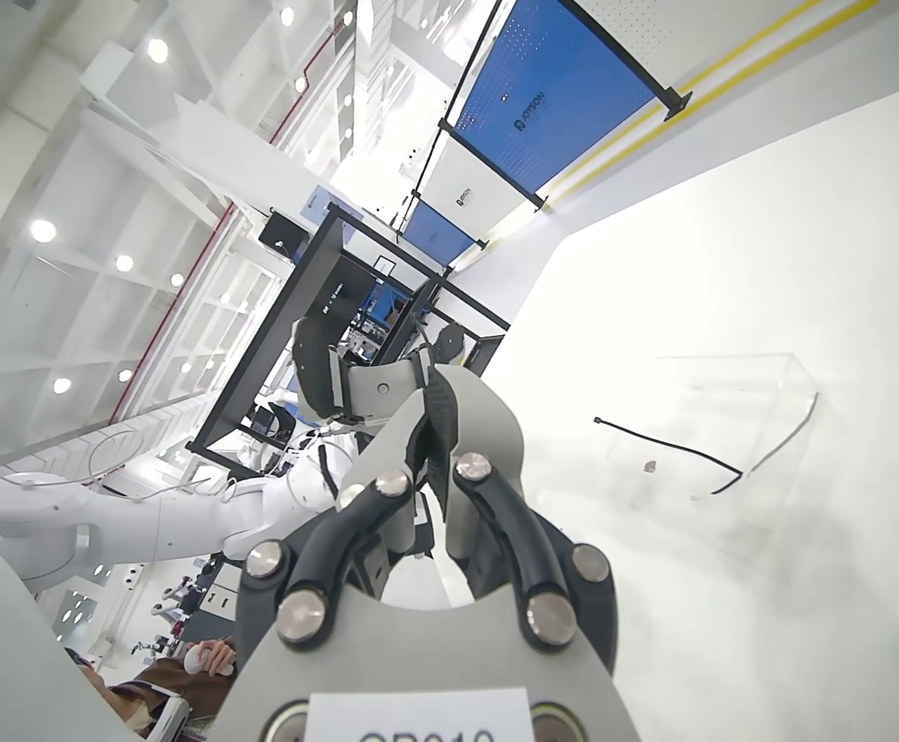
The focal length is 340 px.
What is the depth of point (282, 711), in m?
0.046
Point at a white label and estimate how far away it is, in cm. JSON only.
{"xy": [466, 714], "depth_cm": 4.5}
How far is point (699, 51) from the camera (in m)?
1.418
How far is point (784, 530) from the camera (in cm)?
17.8
